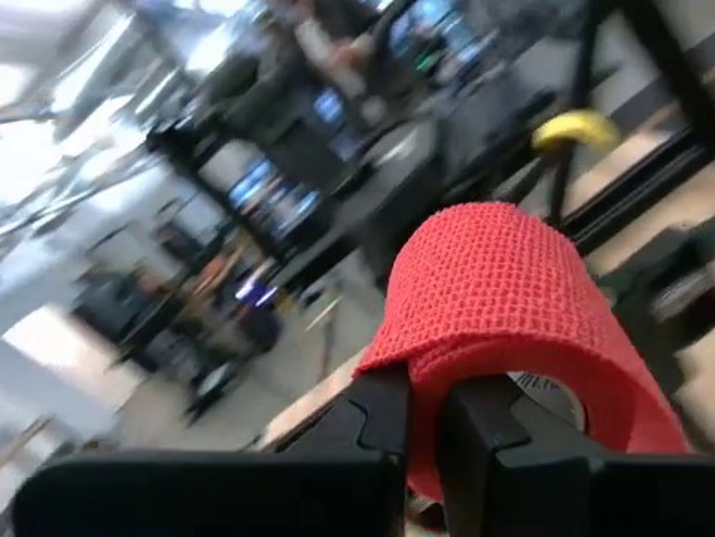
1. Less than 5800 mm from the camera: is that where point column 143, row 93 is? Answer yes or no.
Yes
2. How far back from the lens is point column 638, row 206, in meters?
About 0.532 m.
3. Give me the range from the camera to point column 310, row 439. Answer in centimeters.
It's about 6.1 cm away.
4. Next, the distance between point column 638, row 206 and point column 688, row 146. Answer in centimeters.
About 9.2 cm apart.
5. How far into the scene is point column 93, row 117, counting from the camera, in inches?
Roughly 163.1 in from the viewpoint.
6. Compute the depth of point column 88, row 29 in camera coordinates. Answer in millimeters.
Close to 4028 mm.
